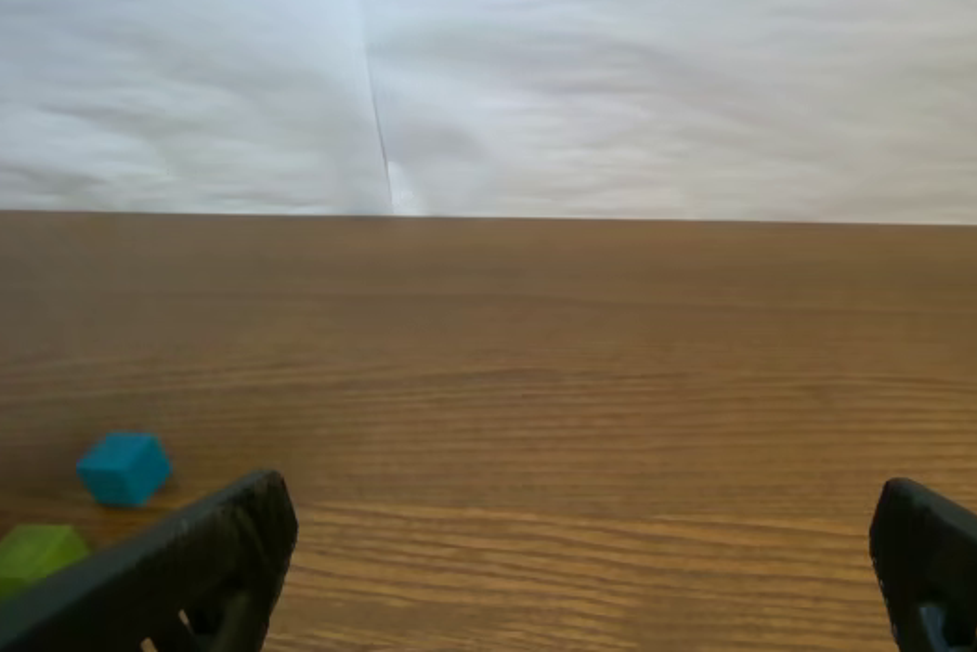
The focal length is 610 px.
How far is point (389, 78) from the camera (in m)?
0.573
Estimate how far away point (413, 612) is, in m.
0.271
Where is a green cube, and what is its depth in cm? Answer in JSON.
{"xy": [32, 554], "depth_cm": 26.1}
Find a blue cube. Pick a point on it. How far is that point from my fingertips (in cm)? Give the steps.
Where the fingertips would meet: at (580, 511), depth ≈ 9.9 cm
Blue cube: at (125, 469), depth ≈ 31.1 cm
Forward = object depth - fingertip depth = 31.1 - 9.9 = 21.2 cm
Right of the fingertips ≈ -23.4 cm
Down from the fingertips ≈ 4.4 cm
Straight-line distance = √(forward² + right² + down²) = √(21.2² + (-23.4)² + 4.4²) = 31.9 cm
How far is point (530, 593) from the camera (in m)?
0.277
